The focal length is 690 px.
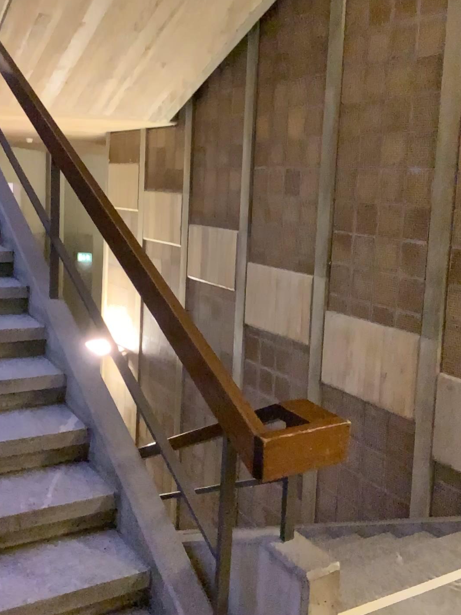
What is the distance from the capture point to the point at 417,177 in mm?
4691

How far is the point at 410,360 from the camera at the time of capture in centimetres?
498

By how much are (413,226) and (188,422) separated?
2.47m

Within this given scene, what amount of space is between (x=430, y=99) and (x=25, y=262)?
110 inches

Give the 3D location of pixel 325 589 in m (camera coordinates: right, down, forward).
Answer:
(0.29, 0.86, 2.20)

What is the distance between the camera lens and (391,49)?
4822mm

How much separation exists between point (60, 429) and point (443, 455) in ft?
8.89

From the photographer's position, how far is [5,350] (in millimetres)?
3539

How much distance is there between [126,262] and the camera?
2.74 m

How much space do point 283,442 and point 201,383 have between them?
0.35 metres

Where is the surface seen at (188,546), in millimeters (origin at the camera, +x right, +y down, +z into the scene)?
(-136, 779, 2344)

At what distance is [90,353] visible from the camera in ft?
10.2

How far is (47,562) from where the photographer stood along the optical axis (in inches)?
100

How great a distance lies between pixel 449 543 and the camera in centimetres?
369

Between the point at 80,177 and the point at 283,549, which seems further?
the point at 80,177

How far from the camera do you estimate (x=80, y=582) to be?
2.44 meters

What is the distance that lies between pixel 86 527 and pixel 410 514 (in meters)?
2.81

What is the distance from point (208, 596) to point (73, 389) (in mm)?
1247

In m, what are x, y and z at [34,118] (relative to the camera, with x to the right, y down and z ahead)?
(-1.01, -0.98, 3.58)
